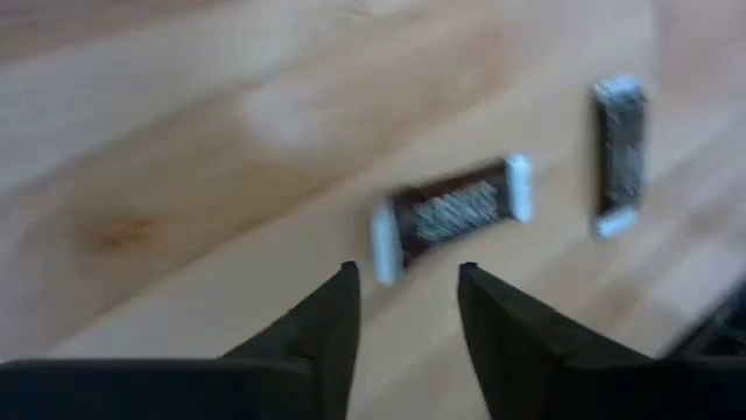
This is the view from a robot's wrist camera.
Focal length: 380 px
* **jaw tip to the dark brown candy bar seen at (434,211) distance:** 4.6 cm.
